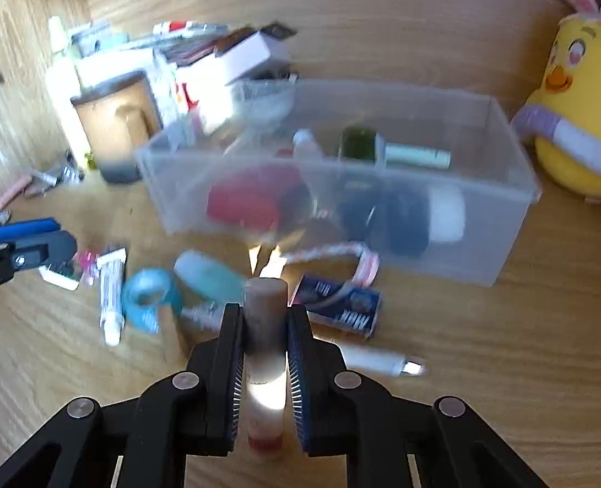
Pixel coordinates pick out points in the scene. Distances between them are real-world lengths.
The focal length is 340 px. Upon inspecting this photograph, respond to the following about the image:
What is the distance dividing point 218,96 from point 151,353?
0.769 ft

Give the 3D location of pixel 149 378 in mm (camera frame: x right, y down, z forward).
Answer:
(-83, 77, 168)

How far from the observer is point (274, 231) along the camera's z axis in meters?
0.230

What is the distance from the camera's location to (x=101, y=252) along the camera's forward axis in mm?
257

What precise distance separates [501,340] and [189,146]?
27.0 cm

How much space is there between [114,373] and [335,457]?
13.3 centimetres

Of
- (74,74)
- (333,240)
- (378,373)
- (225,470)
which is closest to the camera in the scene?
(225,470)

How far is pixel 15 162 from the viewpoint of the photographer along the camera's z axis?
0.362 metres

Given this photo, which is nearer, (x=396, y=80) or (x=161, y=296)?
(x=161, y=296)

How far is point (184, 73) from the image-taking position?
339 millimetres

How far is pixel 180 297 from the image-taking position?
0.679ft

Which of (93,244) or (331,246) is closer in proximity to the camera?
(331,246)

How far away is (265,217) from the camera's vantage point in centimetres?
22.3

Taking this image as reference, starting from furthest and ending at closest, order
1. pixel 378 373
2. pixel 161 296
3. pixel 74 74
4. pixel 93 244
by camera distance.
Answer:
pixel 74 74 → pixel 93 244 → pixel 161 296 → pixel 378 373

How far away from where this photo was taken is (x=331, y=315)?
18.2 centimetres

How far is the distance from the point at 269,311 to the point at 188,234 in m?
0.181

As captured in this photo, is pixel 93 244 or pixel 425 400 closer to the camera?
pixel 425 400

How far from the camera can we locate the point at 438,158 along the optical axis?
28.7 cm

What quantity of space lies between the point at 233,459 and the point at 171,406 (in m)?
0.097

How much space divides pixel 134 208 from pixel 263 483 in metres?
0.272

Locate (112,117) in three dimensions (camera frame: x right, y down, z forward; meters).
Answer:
(-0.184, -0.126, 0.283)

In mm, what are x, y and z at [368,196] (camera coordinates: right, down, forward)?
(37, -26, 182)

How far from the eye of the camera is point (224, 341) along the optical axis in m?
0.090
